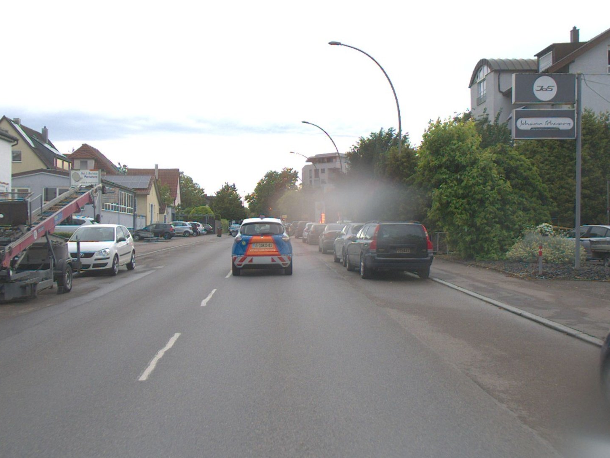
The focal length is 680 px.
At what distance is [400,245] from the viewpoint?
17.6 m

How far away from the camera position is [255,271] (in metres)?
18.3

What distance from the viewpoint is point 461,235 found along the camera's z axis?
2346 cm

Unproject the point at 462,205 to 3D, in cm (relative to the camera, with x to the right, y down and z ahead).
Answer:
(526, -76, 2279)

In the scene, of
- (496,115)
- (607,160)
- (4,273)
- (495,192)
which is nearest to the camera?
(4,273)

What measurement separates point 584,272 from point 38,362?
553 inches

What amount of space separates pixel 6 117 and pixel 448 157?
62.3 metres

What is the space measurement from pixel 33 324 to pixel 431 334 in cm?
609

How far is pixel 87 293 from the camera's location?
15.3 meters

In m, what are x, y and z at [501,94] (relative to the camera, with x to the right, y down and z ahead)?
(13.58, -8.87, 47.29)

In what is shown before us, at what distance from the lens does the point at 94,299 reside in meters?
13.9

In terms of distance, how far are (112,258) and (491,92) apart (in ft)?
115

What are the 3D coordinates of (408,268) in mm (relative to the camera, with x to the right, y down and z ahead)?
(2784, 1026, 18426)

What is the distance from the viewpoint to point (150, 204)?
7467 cm

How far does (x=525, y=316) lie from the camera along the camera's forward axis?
11087 mm

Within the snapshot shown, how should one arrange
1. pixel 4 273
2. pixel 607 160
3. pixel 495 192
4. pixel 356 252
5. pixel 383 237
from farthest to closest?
pixel 607 160 → pixel 495 192 → pixel 356 252 → pixel 383 237 → pixel 4 273

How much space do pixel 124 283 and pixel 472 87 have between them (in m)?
40.5

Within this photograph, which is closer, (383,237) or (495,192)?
(383,237)

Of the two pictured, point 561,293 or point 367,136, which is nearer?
point 561,293

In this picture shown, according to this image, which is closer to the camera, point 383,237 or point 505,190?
point 383,237

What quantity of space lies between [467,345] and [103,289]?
10.1m

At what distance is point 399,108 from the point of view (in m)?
33.5

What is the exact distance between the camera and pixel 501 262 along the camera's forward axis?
66.1 ft
